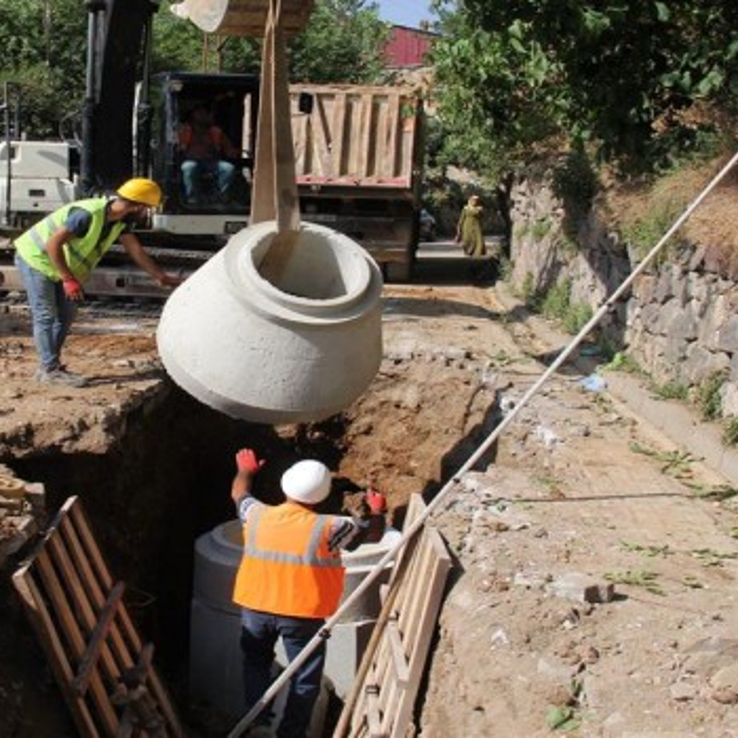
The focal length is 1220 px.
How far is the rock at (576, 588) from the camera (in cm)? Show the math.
Endpoints: (547, 583), (614, 593)
Actual size ≈ 29.6 cm
Size in pixels = sqrt((614 - 547)^2 + (593 - 583)^2) = 68 px
Depth = focal length * actual size / size in pixels = 1220 * 29.6 / 68 = 531.1 cm
